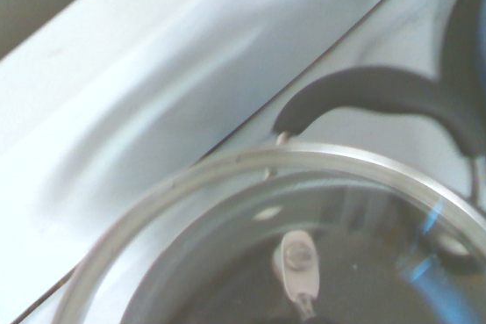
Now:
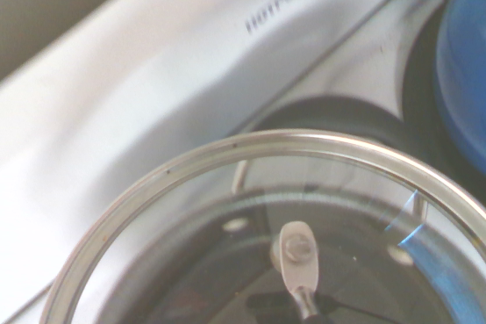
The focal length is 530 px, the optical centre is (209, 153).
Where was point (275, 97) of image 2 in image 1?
[300, 71]
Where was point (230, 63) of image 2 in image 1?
[256, 32]
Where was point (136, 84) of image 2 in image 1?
[155, 55]
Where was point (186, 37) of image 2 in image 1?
[210, 1]
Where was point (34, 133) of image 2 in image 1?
[43, 110]
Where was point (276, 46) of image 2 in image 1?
[305, 14]
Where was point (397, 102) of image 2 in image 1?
[434, 75]
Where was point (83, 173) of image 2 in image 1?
[98, 155]
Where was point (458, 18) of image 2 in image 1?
out of view
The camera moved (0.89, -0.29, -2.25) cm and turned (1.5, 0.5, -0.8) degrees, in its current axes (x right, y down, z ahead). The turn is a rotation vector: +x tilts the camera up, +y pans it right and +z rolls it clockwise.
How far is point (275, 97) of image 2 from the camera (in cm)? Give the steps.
In image 1: (300, 71)
Lens distortion: small
Corrected for the turn = (300, 71) rotated by (-1.5, -0.5, 0.8) degrees = (296, 86)
Parallax in x = 296 - 275 = 21 px
Pixels from centre = 296 - 209 = 87 px
Depth = (focal length * move right - pixels from centre * move ahead) / parallax = (530 * 0.89 - 87 * (-2.25)) / 21 = (471.7 - (-195.75)) / 21 = 667.45 / 21 = 31.8 cm
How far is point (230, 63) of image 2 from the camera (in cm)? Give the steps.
In image 1: (256, 32)
Lens distortion: small
Corrected for the turn = (256, 32) rotated by (-1.5, -0.5, 0.8) degrees = (253, 47)
Parallax in x = 253 - 230 = 23 px
Pixels from centre = 253 - 209 = 44 px
Depth = (focal length * move right - pixels from centre * move ahead) / parallax = (530 * 0.89 - 44 * (-2.25)) / 23 = (471.7 - (-99)) / 23 = 570.7 / 23 = 24.8 cm
